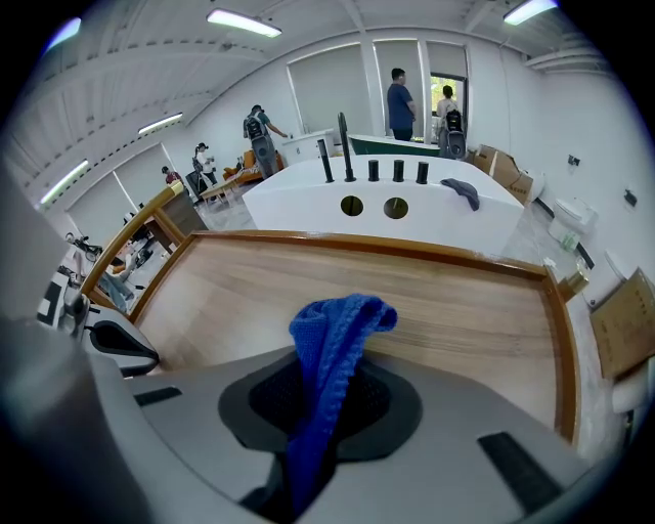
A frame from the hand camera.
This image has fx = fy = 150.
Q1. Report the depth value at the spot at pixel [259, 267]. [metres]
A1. 0.194

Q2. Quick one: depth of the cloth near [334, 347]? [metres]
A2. 0.073

